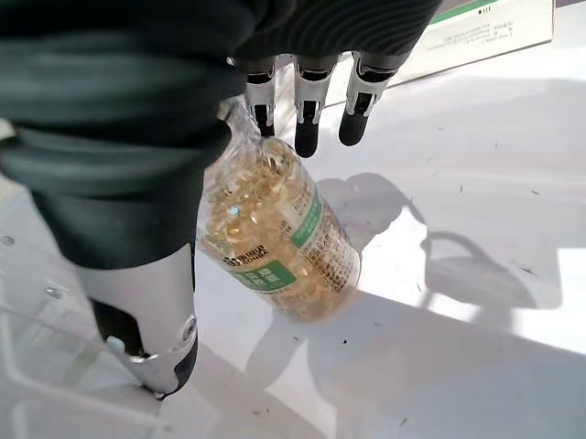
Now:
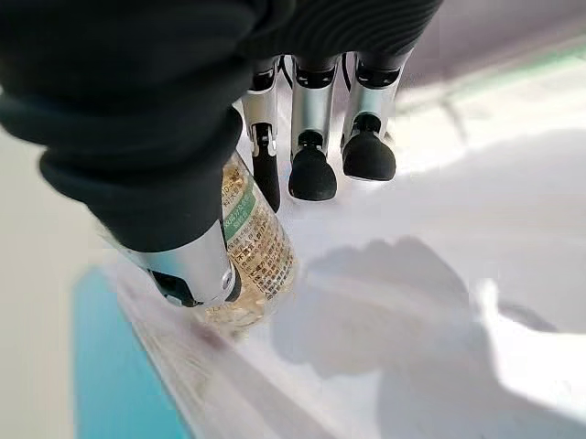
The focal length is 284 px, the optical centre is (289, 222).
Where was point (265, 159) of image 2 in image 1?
on the gripper
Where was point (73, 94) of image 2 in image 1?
on the gripper
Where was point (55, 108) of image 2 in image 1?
on the gripper
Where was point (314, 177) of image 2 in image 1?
moved
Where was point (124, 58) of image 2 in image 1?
on the gripper
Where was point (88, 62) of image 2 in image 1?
on the gripper
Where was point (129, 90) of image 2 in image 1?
on the gripper
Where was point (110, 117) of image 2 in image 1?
on the gripper
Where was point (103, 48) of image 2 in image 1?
on the gripper
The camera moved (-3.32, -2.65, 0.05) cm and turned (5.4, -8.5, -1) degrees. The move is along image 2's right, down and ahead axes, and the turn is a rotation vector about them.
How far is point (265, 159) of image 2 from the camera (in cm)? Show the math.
In image 1: it moves with the camera, so can't triangulate
Estimated depth ≈ 13.7 cm
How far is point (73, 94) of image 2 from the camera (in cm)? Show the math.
In image 1: it moves with the camera, so can't triangulate
Estimated depth ≈ 4.2 cm
